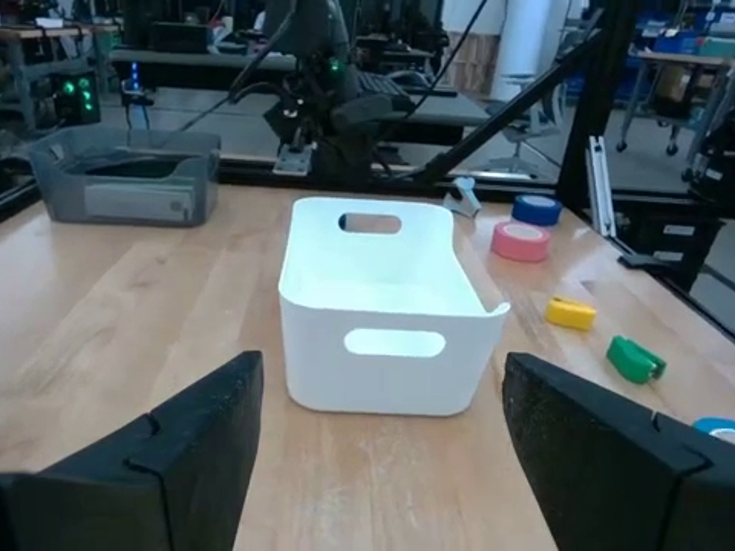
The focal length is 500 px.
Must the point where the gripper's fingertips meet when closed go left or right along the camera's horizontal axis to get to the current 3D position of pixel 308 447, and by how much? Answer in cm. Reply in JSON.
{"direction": "left", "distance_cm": 3.8}

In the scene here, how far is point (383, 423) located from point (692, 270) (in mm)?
720

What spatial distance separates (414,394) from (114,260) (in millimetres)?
340

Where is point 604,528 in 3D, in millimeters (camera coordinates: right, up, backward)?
(35, -37, -74)

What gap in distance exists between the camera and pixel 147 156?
1.998ft

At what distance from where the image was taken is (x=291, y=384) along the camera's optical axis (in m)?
0.32

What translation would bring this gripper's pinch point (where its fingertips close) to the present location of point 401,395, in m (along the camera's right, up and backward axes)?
(0.019, -0.056, -0.204)

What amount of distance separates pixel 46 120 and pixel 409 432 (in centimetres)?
405.9

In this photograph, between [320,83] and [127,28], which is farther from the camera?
[127,28]

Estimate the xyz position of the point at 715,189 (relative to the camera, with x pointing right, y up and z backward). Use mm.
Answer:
(525, 131, -784)

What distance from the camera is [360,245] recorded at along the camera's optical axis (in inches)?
18.29

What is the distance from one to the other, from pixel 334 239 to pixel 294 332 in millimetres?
181

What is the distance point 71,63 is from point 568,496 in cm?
441.4

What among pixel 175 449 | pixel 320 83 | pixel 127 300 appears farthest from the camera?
pixel 320 83

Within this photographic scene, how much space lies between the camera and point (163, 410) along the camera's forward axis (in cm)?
7.4

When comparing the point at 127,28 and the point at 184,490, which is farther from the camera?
the point at 127,28

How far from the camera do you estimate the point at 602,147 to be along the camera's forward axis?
0.72m

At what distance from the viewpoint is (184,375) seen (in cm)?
33.7

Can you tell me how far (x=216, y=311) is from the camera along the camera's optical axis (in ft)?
1.36

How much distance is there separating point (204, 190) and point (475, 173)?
0.43m

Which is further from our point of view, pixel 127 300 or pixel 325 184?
pixel 325 184

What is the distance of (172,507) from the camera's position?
0.06 meters

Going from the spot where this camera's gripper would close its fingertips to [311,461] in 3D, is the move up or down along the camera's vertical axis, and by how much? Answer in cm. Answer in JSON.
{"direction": "down", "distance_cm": 8.7}

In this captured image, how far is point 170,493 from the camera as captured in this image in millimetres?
59

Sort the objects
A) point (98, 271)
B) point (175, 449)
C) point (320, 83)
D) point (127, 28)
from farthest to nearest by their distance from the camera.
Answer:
point (127, 28) → point (320, 83) → point (98, 271) → point (175, 449)

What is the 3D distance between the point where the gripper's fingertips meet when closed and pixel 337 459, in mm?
198

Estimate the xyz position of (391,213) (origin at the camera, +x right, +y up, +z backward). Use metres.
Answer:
(0.020, 0.056, -0.452)
